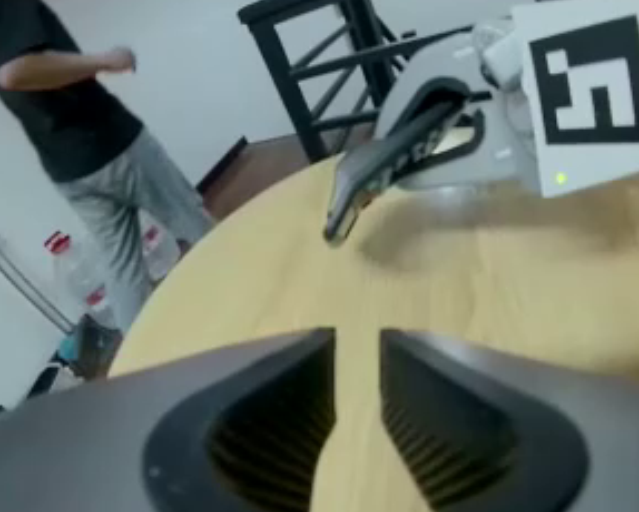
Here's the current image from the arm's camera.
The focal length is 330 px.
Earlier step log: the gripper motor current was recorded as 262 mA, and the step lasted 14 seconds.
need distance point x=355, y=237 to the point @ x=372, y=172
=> ~148 millimetres
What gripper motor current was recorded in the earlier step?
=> The recorded gripper motor current was 262 mA.
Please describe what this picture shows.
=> The picture shows a rounded light wooden table seen past two dark gripper jaws, with another gripper bearing a black-and-white square marker above it, and a person, some clear bottles with red caps or labels and a dark barred piece of furniture in the background.
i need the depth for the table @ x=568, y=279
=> ~214 millimetres
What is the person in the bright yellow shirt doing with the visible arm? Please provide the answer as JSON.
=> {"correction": "The person's shirt is black, not bright yellow.", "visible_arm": "bent at the elbow, with the forearm held out in front of the body"}
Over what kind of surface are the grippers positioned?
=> The grippers are positioned over a light-coloured wooden tabletop with a rounded edge.
